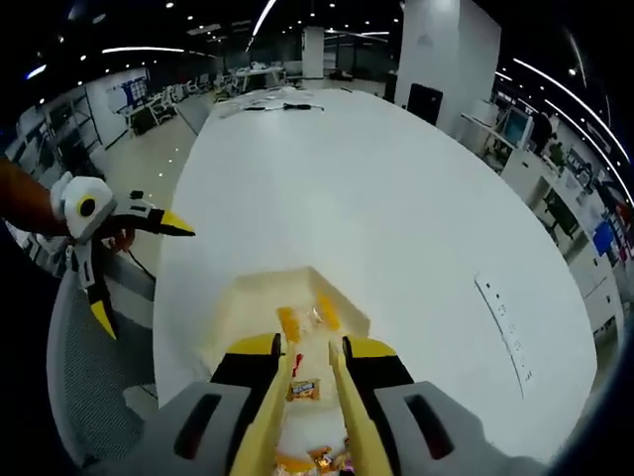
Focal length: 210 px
the depth at the surface at (398,306)? No need to be exact. Answer: 29 cm
the depth at the tray at (243,301)? No need to be exact. Answer: 28 cm
the depth at the surface at (352,67)? No need to be exact. Answer: 392 cm
the depth at the surface at (223,330)? No need to be exact. Answer: 25 cm
